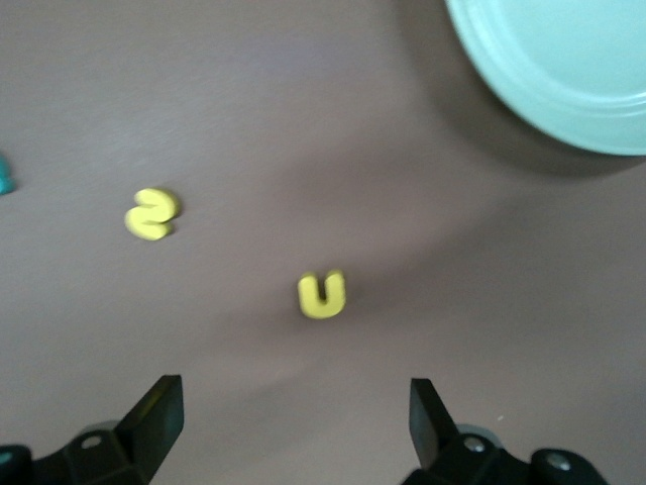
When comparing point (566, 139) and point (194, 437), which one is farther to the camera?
point (194, 437)

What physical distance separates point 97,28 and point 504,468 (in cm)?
23.6

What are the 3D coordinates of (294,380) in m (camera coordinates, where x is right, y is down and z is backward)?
(-0.019, 0.081, -0.231)

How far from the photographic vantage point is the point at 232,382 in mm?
231

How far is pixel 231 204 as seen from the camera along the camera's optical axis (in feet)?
0.670

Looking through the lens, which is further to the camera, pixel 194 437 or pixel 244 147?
pixel 194 437

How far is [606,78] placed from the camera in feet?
0.614

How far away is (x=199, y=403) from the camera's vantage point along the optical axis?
23.4 cm

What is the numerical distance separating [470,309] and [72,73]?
24.0cm

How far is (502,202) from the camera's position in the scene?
0.678ft

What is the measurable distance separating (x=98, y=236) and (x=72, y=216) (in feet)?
0.054

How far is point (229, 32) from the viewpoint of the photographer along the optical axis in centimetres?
18.4

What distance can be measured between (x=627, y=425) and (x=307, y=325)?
0.211 metres

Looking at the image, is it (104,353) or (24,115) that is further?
(104,353)

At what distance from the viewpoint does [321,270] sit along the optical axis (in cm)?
21.4

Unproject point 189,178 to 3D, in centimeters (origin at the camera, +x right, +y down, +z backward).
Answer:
(-7.0, -3.4, -20.0)

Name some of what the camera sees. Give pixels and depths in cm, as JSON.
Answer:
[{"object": "green plate", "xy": [565, 71], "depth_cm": 18.6}]

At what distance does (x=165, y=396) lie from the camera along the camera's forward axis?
133 millimetres
